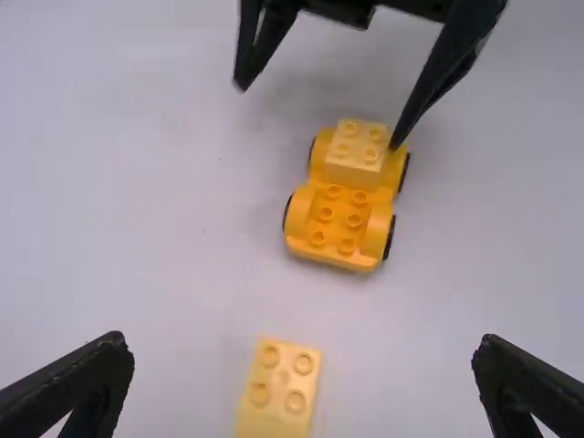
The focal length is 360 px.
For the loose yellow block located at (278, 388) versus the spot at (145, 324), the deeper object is the spot at (145, 324).
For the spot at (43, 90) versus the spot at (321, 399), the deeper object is the spot at (43, 90).
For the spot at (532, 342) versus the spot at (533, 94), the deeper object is the spot at (533, 94).
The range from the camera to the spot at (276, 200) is 235 millimeters.
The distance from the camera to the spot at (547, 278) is 199 millimeters.
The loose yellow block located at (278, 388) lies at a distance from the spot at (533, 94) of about 280 millimeters.
